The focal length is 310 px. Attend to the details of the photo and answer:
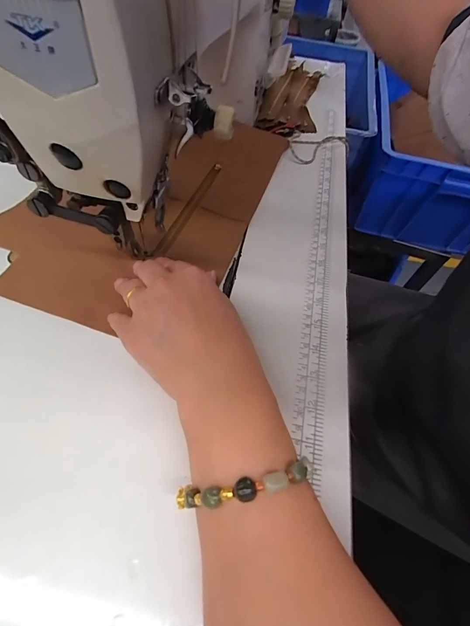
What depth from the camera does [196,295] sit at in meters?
0.207

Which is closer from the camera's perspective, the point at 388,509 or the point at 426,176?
the point at 388,509

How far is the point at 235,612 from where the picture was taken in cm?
13.2

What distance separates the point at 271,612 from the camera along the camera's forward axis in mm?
126

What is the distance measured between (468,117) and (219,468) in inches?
16.48

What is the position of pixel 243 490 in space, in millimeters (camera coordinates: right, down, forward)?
(4, 84, 146)

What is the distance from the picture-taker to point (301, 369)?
9.94 inches

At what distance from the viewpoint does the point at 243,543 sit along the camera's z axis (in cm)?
14.0

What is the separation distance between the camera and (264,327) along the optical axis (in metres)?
0.271

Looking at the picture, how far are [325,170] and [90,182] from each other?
1.051ft

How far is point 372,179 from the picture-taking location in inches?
25.15

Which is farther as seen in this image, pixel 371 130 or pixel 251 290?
pixel 371 130

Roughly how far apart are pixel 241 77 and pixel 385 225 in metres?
0.477

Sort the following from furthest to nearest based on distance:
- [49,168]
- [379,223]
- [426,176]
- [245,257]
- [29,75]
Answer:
[379,223], [426,176], [245,257], [49,168], [29,75]

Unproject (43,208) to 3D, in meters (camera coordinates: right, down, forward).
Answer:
(-0.143, -0.078, 0.230)

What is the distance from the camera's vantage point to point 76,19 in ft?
0.407

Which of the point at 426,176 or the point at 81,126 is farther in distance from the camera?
the point at 426,176

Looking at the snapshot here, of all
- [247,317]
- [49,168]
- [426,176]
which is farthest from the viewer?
[426,176]

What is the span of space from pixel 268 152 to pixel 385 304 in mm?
303

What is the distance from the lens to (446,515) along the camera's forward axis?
0.298m

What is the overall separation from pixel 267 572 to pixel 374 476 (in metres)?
0.275

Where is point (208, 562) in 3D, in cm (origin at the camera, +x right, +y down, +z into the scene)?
(-1.3, 11.9, 14.6)

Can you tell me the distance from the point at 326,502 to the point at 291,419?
56mm
